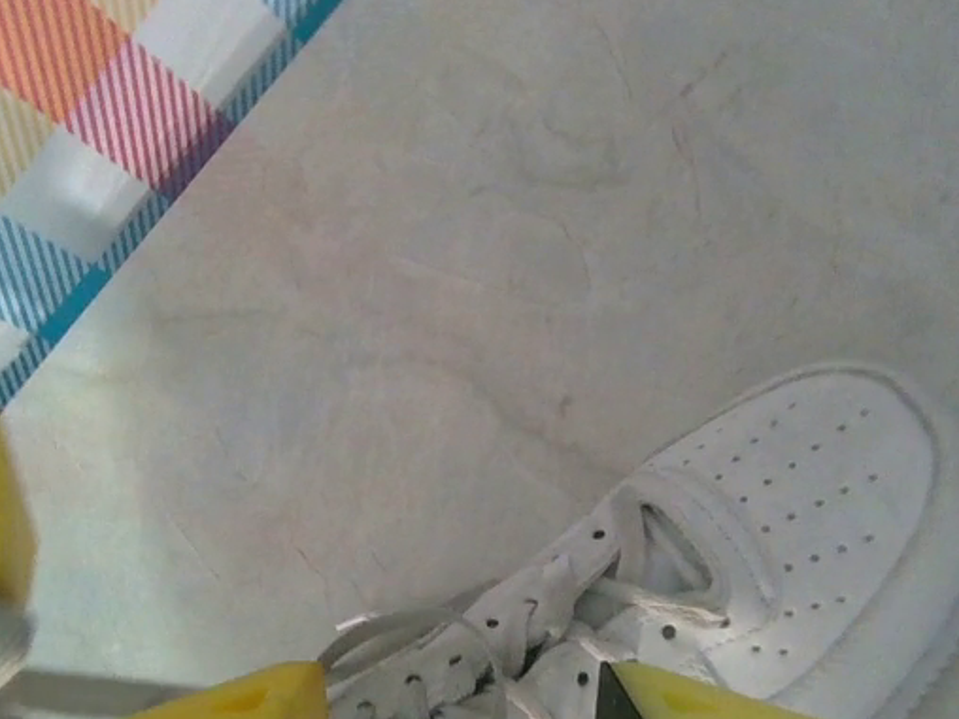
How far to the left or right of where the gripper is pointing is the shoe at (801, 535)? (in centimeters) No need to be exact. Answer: 9 cm to the right
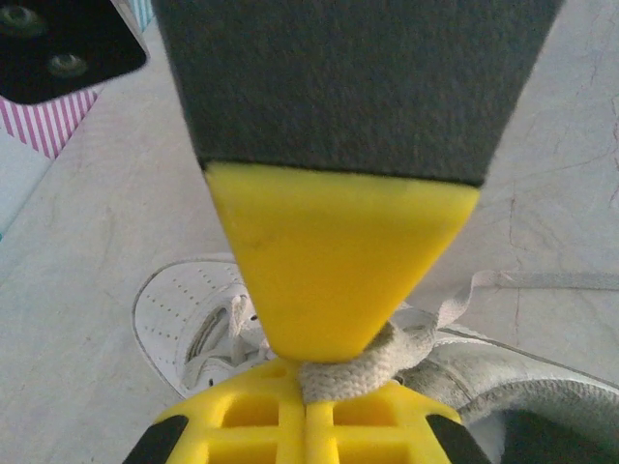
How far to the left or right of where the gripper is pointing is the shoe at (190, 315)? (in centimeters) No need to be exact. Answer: 6 cm to the left
